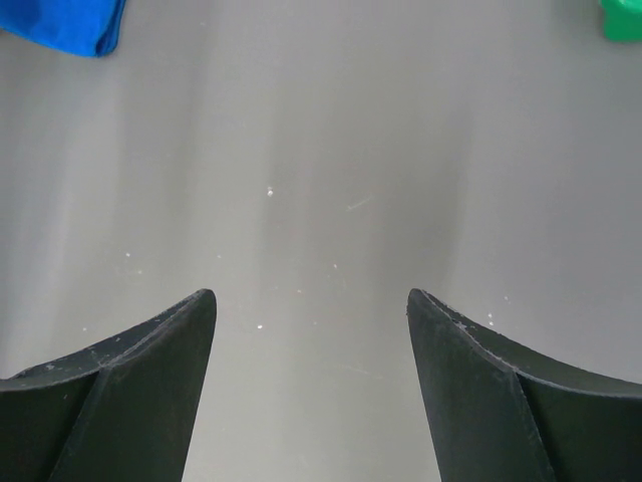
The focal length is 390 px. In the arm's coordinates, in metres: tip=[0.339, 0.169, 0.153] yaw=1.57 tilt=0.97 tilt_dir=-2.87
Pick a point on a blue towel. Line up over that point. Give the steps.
Blue towel: at (81, 27)
Where the gripper would land: (382, 282)
Gap right in the picture ≈ -0.272 m
Gap up in the picture ≈ 0.227 m
Picture right, in the arm's axes = (cos(yaw), sin(yaw)) = (cos(1.57), sin(1.57)) = (0.001, 1.000)
Picture up, in the arm's axes = (-sin(yaw), cos(yaw)) = (-1.000, 0.001)
Move = gap right * picture right + gap up * picture up = -0.272 * (0.001, 1.000) + 0.227 * (-1.000, 0.001) = (-0.227, -0.272) m
Target = tip + move = (0.339, 0.169) + (-0.227, -0.272) = (0.112, -0.103) m
Distance to move = sqrt((-0.227)^2 + (-0.272)^2) = 0.354 m
Lined up already (within 0.02 m)? 0.354 >= 0.02, so no
